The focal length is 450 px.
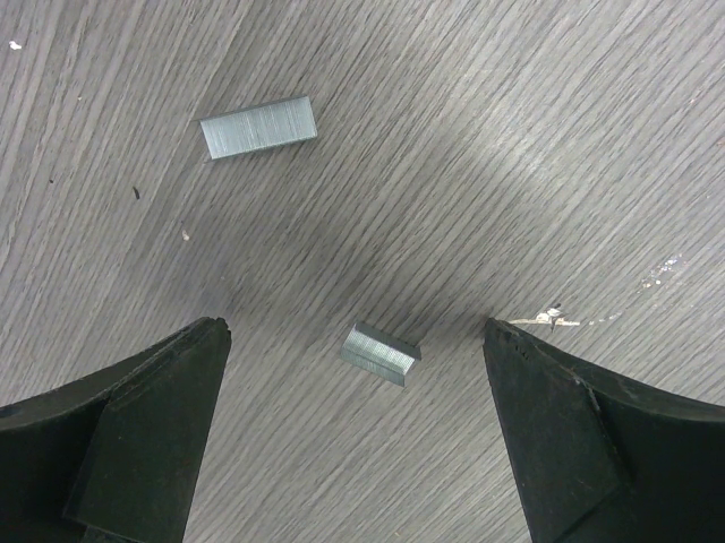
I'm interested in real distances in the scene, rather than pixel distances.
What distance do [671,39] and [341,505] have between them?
0.198 meters

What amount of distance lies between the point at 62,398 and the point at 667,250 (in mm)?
164

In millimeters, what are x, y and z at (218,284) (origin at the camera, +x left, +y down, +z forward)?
(50, 4, 154)

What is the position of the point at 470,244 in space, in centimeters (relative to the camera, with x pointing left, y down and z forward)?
(-3.4, -0.9, 14.2)

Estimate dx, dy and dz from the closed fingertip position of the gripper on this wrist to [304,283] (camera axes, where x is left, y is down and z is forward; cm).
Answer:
(1.7, -1.5, 0.2)

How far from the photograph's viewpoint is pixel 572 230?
139 millimetres

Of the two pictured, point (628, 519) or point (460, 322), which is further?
point (460, 322)

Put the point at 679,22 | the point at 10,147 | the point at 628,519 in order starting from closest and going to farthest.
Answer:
1. the point at 628,519
2. the point at 679,22
3. the point at 10,147

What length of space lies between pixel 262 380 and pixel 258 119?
0.093 metres

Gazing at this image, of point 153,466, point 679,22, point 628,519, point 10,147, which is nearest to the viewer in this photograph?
point 628,519

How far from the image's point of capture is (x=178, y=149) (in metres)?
0.138

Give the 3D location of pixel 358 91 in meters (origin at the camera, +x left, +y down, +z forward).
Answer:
(0.001, -0.053, 0.128)

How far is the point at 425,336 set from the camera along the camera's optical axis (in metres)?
0.155

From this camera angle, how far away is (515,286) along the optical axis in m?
0.147

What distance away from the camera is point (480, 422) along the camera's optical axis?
16.7 centimetres

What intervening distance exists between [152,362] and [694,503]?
0.337 feet

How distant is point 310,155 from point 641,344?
0.419 ft

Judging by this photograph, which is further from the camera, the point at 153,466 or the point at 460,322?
the point at 460,322

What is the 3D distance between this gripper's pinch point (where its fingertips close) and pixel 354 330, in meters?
0.003

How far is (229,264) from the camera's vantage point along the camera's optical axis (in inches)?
5.93

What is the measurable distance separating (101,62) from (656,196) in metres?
0.171

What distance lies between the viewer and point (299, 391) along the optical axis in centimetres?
16.8

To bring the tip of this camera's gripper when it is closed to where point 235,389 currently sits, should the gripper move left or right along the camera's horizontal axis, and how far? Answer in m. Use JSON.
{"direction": "left", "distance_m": 0.046}

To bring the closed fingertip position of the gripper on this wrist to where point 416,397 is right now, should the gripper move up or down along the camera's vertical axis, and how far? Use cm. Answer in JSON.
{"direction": "down", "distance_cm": 2.8}

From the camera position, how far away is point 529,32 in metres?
0.120

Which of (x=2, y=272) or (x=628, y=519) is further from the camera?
(x=2, y=272)

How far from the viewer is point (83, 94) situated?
0.134 m
